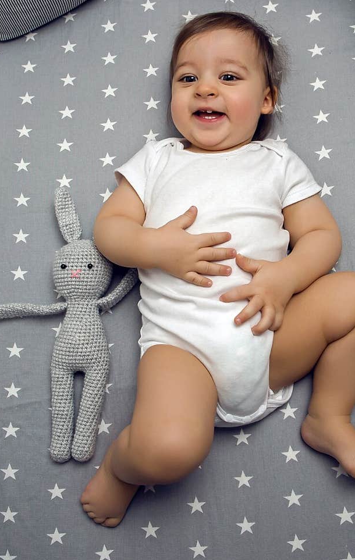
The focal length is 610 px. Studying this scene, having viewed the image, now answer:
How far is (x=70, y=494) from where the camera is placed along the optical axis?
0.94 meters

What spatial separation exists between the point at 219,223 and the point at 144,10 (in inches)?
20.9

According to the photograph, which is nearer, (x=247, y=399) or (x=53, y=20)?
(x=247, y=399)

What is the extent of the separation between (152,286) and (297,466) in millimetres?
352

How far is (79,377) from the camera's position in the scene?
0.99m

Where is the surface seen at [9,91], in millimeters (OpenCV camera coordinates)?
(-323, -364, 1182)

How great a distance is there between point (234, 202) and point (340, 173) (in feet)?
0.79

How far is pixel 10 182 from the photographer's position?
3.66 feet

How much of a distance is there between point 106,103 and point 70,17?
0.72 ft

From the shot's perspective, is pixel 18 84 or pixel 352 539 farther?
pixel 18 84

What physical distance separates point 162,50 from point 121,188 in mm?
317

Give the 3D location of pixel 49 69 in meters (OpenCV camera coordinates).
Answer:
(-0.25, -0.41, 1.19)

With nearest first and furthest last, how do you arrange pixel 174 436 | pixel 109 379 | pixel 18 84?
pixel 174 436 < pixel 109 379 < pixel 18 84

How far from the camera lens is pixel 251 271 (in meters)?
0.91

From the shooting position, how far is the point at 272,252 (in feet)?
3.15

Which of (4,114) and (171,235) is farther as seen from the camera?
(4,114)

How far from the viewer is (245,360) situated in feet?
2.87

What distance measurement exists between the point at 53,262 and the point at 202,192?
10.6 inches

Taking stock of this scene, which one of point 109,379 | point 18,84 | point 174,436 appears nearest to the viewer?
point 174,436

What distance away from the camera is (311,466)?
0.92 m

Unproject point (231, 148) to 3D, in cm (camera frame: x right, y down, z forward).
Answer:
(9, -22, 103)

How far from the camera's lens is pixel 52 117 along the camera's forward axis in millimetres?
1153

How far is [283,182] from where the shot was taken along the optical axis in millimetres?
996
